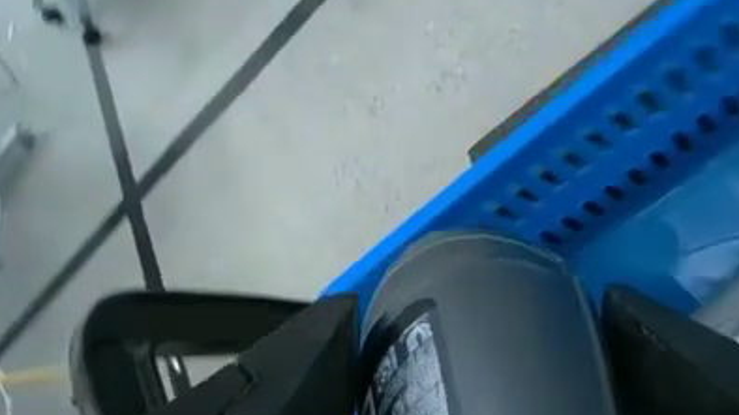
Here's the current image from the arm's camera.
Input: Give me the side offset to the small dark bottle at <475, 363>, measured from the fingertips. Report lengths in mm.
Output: Looks like 3 millimeters left.
